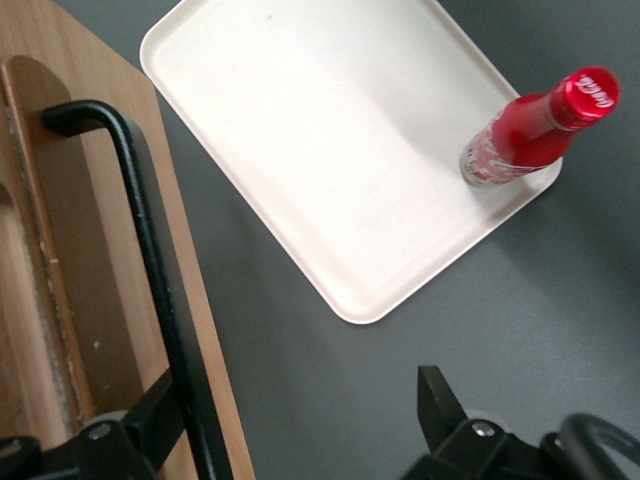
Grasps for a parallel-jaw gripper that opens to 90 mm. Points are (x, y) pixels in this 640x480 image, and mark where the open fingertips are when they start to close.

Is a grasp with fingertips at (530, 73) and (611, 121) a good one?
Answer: Yes

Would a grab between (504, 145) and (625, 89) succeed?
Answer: Yes

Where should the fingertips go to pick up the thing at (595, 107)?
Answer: [[503, 102], [609, 143]]

